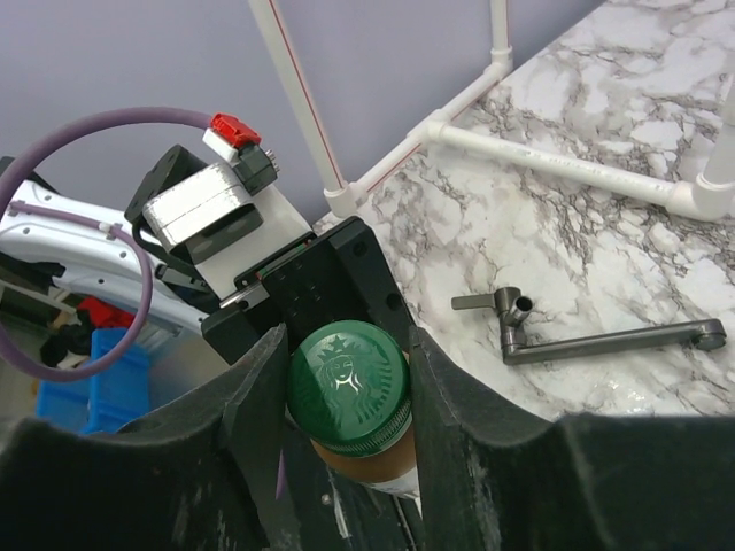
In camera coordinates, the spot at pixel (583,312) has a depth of 476 millimetres.
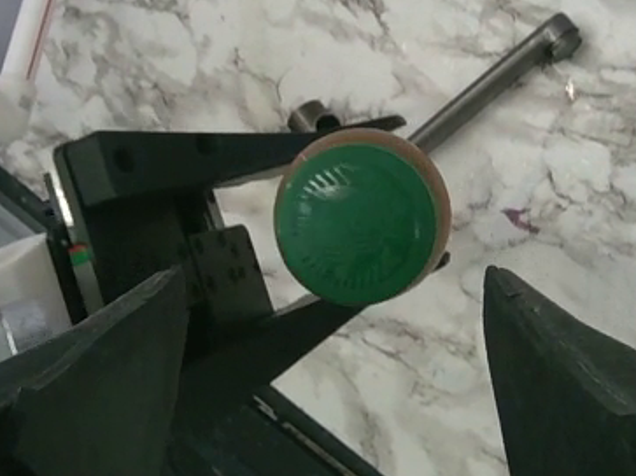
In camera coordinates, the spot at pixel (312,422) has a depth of 534 millimetres.
